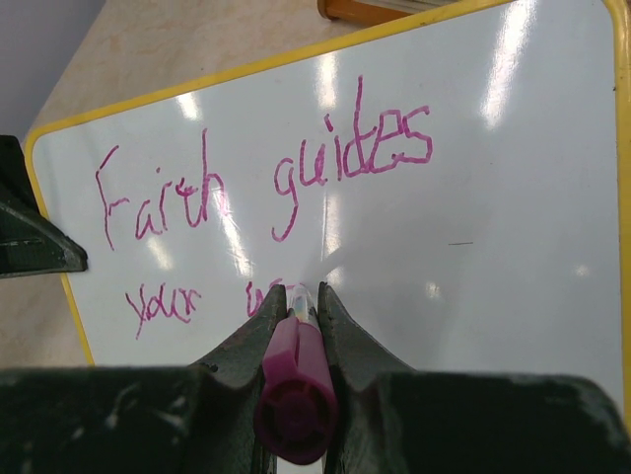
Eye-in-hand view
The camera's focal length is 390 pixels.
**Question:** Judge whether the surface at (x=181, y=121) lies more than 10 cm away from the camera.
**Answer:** Yes

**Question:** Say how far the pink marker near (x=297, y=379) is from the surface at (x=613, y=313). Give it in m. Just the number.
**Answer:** 0.169

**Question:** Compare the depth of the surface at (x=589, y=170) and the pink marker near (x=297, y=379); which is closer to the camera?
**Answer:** pink marker near (x=297, y=379)

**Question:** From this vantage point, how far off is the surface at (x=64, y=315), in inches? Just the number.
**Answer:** 17.7

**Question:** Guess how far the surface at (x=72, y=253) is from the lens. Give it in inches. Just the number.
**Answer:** 10.6

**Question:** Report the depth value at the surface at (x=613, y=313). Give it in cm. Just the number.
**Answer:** 17.3

